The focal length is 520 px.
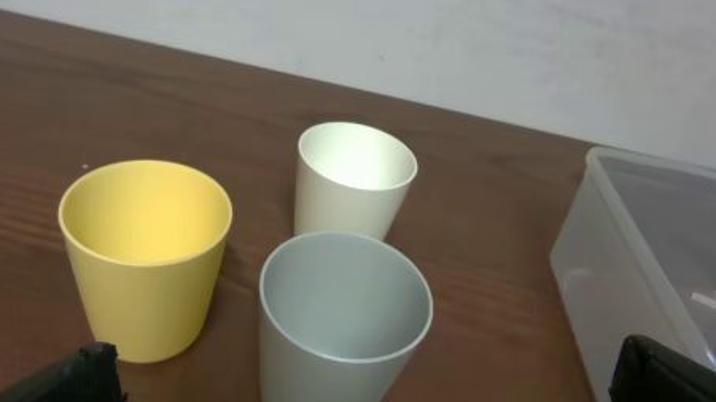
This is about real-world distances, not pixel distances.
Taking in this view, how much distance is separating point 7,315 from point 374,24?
0.426m

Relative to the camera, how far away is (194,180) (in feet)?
0.874

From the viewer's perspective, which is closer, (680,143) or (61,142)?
(61,142)

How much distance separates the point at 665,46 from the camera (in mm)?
549

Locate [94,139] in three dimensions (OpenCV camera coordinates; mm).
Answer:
(-211, -50, 411)

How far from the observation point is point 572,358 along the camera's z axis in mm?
338

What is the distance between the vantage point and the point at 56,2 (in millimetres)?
550

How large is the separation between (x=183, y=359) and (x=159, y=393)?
22 millimetres

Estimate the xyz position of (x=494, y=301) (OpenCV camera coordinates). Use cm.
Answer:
(9.6, 7.0, 36.6)

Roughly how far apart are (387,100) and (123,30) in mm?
305

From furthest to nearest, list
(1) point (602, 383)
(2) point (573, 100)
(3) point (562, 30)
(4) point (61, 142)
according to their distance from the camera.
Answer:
1. (2) point (573, 100)
2. (3) point (562, 30)
3. (4) point (61, 142)
4. (1) point (602, 383)

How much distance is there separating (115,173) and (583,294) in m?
0.285

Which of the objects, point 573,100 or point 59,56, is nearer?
point 59,56

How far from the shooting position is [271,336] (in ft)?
0.687

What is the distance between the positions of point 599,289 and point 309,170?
0.182 metres

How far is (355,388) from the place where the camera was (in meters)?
0.213

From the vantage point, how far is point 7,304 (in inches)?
10.92

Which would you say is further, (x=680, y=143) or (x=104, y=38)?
(x=680, y=143)

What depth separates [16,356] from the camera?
0.256 meters

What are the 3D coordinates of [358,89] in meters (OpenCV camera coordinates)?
(0.001, -0.129, 0.596)

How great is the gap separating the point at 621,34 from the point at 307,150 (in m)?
0.410

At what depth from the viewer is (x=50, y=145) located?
393 millimetres

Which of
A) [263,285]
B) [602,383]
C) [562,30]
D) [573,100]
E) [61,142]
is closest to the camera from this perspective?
[263,285]
